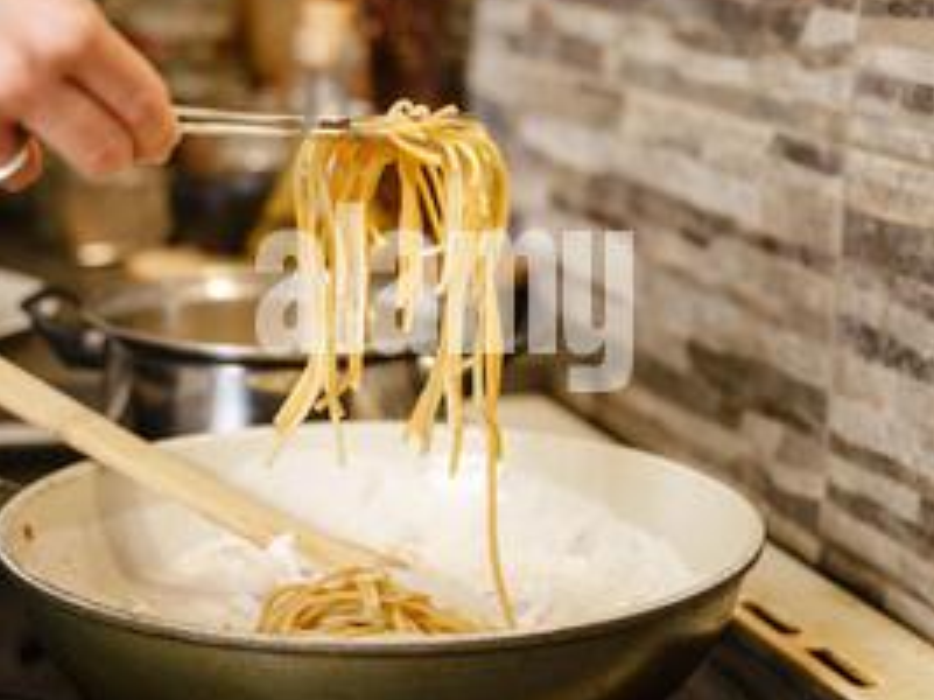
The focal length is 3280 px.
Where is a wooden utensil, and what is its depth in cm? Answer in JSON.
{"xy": [138, 456], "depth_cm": 126.3}
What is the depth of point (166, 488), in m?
1.259
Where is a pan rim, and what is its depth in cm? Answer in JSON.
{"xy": [376, 645], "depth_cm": 106.0}
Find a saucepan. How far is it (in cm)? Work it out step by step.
Position in the image: (197, 355)
Opposite edges: (36, 327), (414, 390)
Span in pixels = √((414 - 36)² + (390 - 327)²) = 383 px
Actual span ≈ 16.6 cm
Depth = focal length · actual span / span in pixels = 3280 · 16.6 / 383 = 142.2 cm
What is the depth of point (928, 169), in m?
1.254
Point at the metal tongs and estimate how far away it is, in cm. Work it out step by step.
Position in the image: (253, 124)
Opposite edges: (176, 117), (351, 127)
Span in pixels = √((351 - 176)² + (127 - 117)²) = 175 px
Actual span ≈ 6.4 cm
Depth = focal length · actual span / span in pixels = 3280 · 6.4 / 175 = 120.0 cm
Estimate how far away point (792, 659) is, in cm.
124.1
